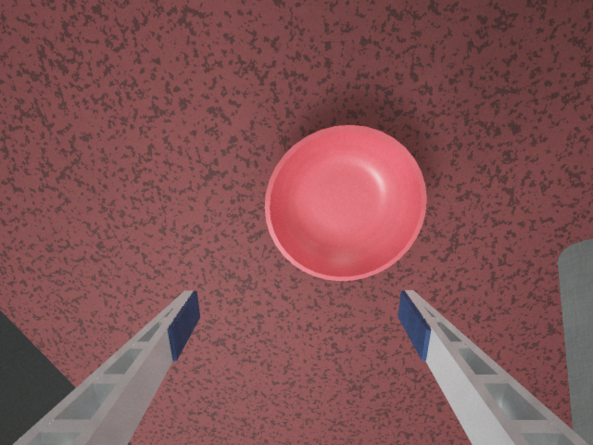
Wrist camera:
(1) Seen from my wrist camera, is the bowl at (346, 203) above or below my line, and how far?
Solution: up 3.0 centimeters
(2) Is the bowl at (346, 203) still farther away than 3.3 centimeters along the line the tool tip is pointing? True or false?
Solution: true
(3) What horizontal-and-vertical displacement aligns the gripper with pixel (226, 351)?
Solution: left 6.1 centimeters; down 10.1 centimeters
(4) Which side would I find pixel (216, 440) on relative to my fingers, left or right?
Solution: left
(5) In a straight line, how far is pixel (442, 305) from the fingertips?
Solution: about 14.4 centimeters
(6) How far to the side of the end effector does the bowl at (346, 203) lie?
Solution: right 3.2 centimeters
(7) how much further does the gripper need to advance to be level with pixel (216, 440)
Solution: about 8.4 centimeters
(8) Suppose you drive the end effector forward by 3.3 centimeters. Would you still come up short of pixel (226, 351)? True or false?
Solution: true
